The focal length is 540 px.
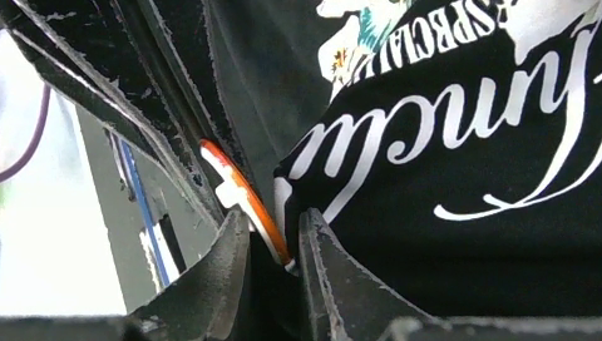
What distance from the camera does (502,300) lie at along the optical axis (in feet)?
0.446

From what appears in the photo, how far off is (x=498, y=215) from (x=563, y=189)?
1.6 cm

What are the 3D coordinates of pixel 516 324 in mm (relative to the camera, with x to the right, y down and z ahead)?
(14, 10, 35)

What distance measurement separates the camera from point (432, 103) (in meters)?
0.142

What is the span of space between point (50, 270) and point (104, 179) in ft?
0.445

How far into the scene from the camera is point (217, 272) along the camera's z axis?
9.7 centimetres

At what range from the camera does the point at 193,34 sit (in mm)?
126

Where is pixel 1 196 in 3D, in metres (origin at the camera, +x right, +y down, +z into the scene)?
(-0.353, 0.030, 0.627)

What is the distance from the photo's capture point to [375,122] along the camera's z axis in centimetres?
14.6

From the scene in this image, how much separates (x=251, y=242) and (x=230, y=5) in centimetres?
18.8

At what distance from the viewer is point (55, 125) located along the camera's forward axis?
49.9 cm

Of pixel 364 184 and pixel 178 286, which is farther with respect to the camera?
pixel 364 184

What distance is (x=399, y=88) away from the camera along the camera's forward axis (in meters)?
0.143

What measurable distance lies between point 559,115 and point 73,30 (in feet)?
0.373

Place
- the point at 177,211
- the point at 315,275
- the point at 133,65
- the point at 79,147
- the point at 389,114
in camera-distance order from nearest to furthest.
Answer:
the point at 315,275 → the point at 133,65 → the point at 389,114 → the point at 177,211 → the point at 79,147

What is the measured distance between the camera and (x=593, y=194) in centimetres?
12.6

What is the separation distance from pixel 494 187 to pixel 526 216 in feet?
0.033

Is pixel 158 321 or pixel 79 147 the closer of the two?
pixel 158 321

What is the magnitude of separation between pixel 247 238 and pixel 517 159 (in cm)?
7.0

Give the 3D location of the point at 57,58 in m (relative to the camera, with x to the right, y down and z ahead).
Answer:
(-0.066, -0.030, 0.143)

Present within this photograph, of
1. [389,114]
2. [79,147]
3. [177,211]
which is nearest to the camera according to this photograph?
[389,114]

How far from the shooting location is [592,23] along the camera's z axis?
0.128m

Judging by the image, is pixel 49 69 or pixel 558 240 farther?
pixel 49 69
